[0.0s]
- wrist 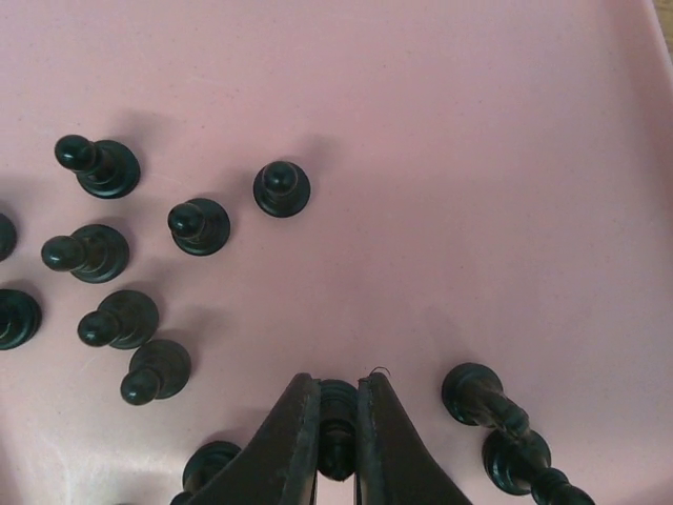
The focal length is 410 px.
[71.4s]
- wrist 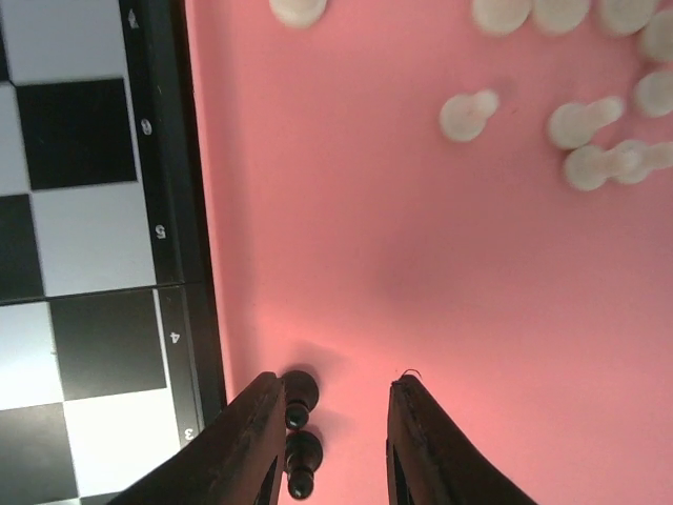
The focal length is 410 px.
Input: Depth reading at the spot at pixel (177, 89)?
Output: Roughly 4.9 inches.
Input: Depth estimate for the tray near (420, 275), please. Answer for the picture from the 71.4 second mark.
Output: Its depth is about 5.8 inches.
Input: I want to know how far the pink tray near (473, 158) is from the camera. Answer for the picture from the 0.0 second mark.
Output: The pink tray near (473, 158) sits about 4.9 inches away.
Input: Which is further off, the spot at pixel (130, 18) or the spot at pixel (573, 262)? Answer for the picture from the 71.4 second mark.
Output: That's the spot at pixel (573, 262).
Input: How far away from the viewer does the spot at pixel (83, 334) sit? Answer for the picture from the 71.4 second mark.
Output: Its depth is about 5.0 inches.
